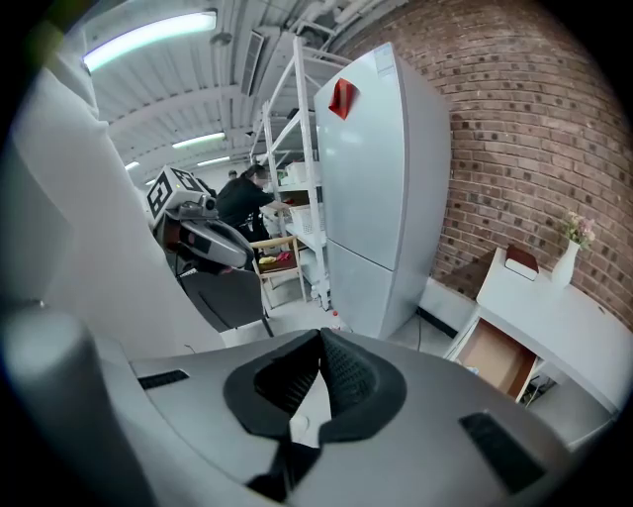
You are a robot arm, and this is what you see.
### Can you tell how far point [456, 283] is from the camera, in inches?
Maybe 35.3 inches.

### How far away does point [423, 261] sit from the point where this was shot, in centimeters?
Looks like 83.6 centimeters.

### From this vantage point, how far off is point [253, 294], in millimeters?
Depth: 714 millimeters.

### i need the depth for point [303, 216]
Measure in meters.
Roughly 1.326 meters.

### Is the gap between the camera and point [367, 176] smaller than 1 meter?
yes

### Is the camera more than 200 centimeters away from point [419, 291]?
no

